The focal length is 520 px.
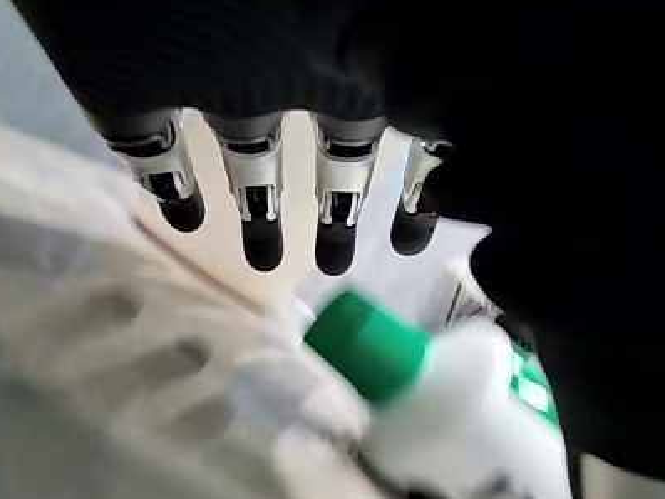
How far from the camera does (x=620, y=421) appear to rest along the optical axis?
0.062m

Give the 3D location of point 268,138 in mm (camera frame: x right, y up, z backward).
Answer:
(-16, 28, -139)

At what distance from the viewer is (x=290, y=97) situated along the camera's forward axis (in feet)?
0.267

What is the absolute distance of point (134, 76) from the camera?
0.267ft

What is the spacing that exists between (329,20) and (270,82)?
1.7cm

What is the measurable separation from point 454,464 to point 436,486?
1.1cm

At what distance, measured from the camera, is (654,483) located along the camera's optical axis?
6.6cm

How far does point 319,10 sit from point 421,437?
5.69 inches

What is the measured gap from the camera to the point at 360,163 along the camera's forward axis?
5.68 inches

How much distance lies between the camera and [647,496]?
0.223ft

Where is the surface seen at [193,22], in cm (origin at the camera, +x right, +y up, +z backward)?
(-1.7, 2.7, -7.0)

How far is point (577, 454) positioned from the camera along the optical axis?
0.072m

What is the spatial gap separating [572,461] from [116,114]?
0.309 feet

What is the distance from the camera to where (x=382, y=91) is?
0.225ft

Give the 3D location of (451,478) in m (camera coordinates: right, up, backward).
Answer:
(0.041, -0.078, -0.169)

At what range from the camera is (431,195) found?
0.072m
